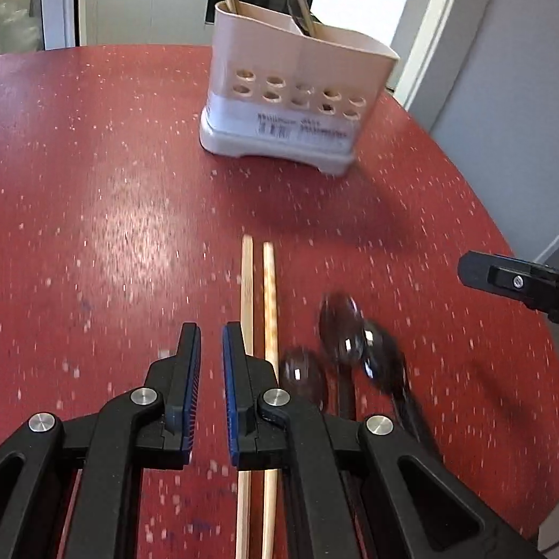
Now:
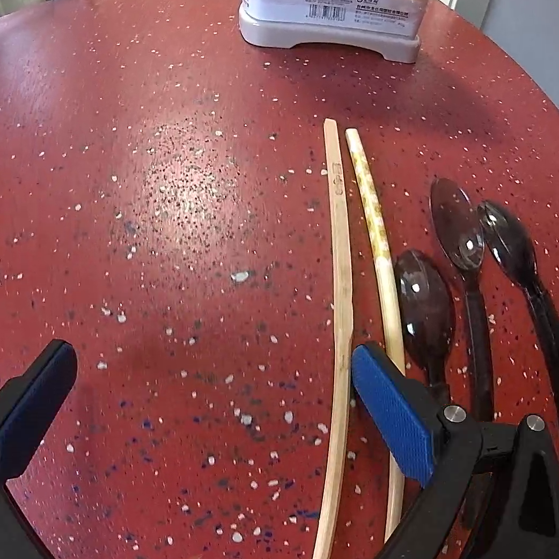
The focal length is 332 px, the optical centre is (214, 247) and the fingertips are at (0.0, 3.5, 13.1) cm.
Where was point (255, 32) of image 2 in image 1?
[210, 141]
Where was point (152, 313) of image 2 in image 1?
[99, 373]
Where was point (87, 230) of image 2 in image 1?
[54, 303]
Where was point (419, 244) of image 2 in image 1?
[307, 340]
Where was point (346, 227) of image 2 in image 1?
[249, 325]
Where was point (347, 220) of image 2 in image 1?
[251, 320]
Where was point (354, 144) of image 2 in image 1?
[267, 258]
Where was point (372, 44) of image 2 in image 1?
[310, 159]
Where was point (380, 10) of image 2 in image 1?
[321, 130]
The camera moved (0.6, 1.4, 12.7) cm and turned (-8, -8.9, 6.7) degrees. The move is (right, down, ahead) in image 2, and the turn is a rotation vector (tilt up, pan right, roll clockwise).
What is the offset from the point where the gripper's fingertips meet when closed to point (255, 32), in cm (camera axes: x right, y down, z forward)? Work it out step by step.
In image 1: (210, 141)
Lens distortion: too large to triangulate
Estimated depth ≈ 21.5 cm
Right of the camera ≈ 3.2 cm
Down from the camera ≈ -16.5 cm
Offset = (right, down, depth) − fingertips = (3.2, -16.5, 21.5) − (0.0, 3.5, 13.1) = (3.2, -20.0, 8.4) cm
Between the fingers? no
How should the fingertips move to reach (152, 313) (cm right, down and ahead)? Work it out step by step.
In image 1: (99, 373)
Lens distortion: too large to triangulate
Estimated depth ≈ 13.8 cm
Right of the camera = (x − centre x) × depth ÷ focal length = (152 − 214) × 13.8 ÷ 332 = -2.6 cm
Down from the camera = (y − centre y) × depth ÷ focal length = (313 − 247) × 13.8 ÷ 332 = 2.7 cm
Offset = (right, down, depth) − fingertips = (-2.6, 2.7, 13.8) − (0.0, 3.5, 13.1) = (-2.6, -0.8, 0.7) cm
Between the fingers? maybe
